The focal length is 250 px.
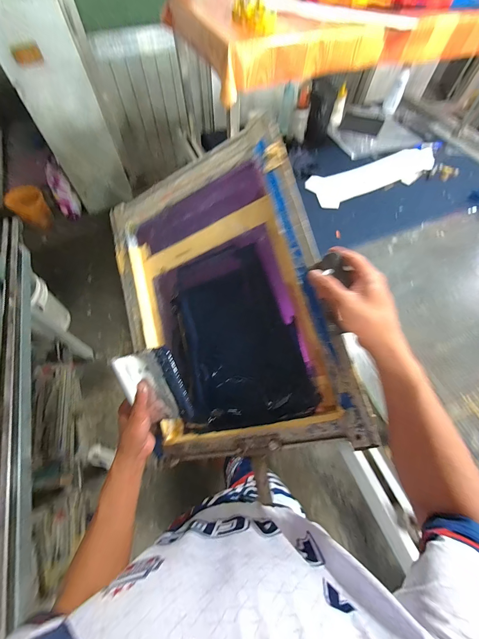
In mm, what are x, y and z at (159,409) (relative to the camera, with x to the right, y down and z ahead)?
(-140, 157, 432)

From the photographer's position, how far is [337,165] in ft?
3.277

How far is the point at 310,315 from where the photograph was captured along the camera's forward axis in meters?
0.377

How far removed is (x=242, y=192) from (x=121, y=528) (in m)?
0.584

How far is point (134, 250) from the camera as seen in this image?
0.538 m

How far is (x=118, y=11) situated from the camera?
45.97 inches

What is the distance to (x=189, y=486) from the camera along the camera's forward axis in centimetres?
110.5

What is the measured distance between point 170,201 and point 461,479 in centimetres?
60.7

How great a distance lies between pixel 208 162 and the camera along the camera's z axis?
18.21 inches

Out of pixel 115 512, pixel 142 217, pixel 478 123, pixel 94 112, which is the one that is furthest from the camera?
pixel 478 123

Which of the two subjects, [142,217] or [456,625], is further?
[142,217]

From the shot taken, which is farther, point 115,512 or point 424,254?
point 424,254

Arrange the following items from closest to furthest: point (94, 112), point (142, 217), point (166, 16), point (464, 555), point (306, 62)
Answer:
1. point (464, 555)
2. point (142, 217)
3. point (306, 62)
4. point (166, 16)
5. point (94, 112)

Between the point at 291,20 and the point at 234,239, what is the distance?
0.708 m

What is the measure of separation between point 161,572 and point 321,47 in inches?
40.99

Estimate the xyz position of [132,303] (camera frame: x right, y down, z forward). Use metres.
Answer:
(-0.224, -0.033, 0.515)

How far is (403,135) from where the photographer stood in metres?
1.113

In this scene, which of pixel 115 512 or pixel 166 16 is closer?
pixel 115 512

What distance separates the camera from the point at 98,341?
1458 mm

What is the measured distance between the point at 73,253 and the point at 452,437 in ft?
6.969

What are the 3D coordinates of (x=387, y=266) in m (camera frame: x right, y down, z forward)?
(0.451, -0.161, 0.756)

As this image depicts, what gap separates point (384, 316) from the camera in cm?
27.4

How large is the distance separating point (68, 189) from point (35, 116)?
40.3cm
